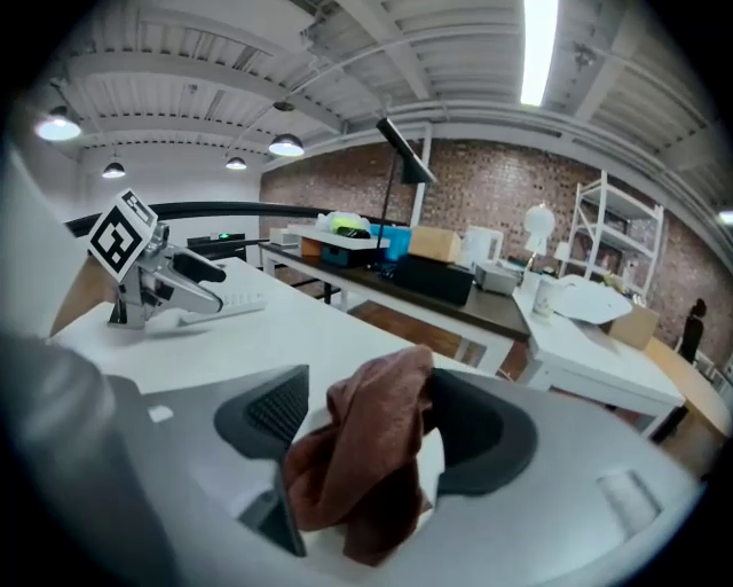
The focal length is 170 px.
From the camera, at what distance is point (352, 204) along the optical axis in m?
3.065

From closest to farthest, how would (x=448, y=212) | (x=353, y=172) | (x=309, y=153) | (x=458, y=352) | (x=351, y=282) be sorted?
(x=351, y=282) < (x=458, y=352) < (x=448, y=212) < (x=353, y=172) < (x=309, y=153)

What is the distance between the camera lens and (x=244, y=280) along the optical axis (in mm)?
349

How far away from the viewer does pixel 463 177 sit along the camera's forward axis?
1.945m

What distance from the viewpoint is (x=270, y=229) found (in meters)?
0.856

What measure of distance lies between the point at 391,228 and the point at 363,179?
2654mm

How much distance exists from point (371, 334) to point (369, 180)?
3.162 m

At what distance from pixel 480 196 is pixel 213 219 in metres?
6.533

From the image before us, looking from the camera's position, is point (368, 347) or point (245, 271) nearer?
point (368, 347)

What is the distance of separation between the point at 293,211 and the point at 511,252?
2.464 metres

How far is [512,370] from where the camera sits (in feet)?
3.915

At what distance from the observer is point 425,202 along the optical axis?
232.3 cm

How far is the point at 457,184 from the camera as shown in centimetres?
201.2

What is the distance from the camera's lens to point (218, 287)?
30.0 cm

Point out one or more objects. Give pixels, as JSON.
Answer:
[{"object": "cloth", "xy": [367, 460]}]

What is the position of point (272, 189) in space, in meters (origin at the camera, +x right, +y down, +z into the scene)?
(-2.995, -2.995, 4.555)

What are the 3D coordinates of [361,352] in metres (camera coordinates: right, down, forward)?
(-0.009, 0.080, 0.200)

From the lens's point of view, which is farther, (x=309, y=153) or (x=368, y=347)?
(x=309, y=153)
